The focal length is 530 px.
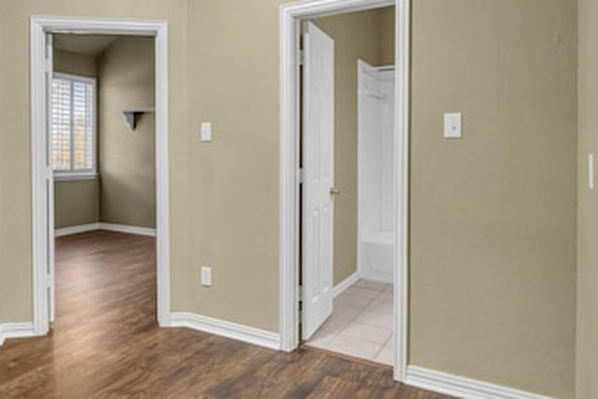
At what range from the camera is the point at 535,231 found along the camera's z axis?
8.30 feet

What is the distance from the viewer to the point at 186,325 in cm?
342

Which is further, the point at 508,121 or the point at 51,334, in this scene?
the point at 51,334

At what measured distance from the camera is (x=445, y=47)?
2.60 metres

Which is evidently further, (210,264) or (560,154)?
(210,264)

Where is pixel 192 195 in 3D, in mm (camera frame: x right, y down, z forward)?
(-707, -26, 3362)

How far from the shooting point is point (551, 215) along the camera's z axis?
250 centimetres

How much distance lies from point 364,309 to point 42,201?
92.8 inches

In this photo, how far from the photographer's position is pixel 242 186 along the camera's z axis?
126 inches

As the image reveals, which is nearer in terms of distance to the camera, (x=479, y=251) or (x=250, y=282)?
(x=479, y=251)

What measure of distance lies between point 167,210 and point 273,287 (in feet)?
2.78

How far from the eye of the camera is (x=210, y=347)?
314cm

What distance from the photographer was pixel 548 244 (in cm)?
252

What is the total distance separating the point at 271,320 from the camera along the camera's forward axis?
10.5 feet

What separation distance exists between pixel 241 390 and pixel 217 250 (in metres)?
0.95

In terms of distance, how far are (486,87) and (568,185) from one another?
21.1 inches

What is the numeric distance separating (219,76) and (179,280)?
1.35 meters

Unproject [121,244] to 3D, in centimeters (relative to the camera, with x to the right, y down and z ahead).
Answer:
(-217, 55, 622)

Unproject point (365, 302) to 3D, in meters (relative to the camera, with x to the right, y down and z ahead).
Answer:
(0.47, 0.76, 4.17)

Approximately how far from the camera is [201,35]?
10.5ft

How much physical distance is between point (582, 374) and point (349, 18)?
118 inches
